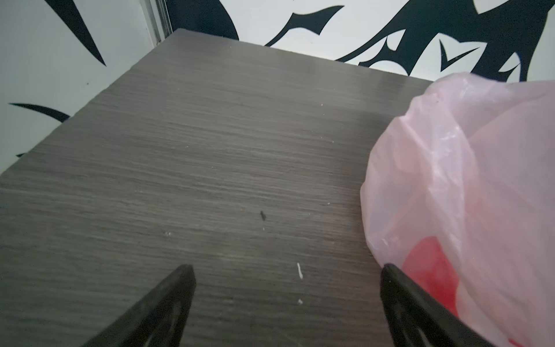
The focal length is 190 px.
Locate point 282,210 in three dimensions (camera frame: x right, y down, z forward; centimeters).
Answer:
(-0.2, 3.6, 17.2)

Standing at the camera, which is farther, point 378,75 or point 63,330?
point 378,75

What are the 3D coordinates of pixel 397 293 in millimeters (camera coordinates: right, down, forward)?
(48, 50, 81)

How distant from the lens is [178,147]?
0.198m

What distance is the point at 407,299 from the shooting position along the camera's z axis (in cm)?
7.5

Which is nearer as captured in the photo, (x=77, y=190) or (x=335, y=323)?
(x=335, y=323)

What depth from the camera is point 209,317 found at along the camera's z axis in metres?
0.120

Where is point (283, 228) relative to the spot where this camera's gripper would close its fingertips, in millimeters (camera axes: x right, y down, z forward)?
(0, -2, 67)

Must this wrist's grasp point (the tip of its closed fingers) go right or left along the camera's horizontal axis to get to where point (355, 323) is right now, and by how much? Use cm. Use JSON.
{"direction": "right", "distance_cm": 4.8}

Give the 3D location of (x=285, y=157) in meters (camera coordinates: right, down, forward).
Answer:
(0.001, -0.009, 0.212)

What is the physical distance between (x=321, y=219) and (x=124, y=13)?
1.454 feet

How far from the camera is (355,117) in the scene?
11.05 inches

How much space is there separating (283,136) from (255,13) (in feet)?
0.956

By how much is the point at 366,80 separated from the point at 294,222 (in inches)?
12.21

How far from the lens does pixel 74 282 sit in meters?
0.120

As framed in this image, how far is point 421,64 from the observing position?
420 millimetres

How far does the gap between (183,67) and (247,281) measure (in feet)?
0.979

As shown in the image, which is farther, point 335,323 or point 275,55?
point 275,55

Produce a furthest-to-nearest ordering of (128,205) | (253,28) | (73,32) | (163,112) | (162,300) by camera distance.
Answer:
(253,28) → (73,32) → (163,112) → (128,205) → (162,300)

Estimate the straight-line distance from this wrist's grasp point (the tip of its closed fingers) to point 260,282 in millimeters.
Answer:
51

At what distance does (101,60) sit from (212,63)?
164 millimetres

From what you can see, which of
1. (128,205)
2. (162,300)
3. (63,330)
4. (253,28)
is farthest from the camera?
(253,28)

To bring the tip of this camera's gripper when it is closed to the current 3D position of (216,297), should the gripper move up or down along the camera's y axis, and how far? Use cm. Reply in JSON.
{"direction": "down", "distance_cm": 2.9}

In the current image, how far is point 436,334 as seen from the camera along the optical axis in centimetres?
6.2

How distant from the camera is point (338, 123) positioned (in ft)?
0.873

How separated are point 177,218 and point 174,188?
0.093 ft

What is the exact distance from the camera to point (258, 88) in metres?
0.292
